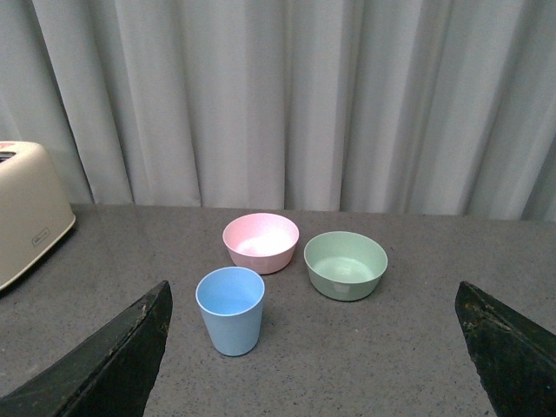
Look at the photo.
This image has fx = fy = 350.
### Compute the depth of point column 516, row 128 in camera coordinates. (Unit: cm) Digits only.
62.4

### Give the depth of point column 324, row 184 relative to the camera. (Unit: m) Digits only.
0.679

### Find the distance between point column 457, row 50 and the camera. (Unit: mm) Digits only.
573

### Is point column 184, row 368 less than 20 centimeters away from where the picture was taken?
no

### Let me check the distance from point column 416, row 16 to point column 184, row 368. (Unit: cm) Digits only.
58.5

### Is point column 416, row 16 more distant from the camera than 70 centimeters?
no

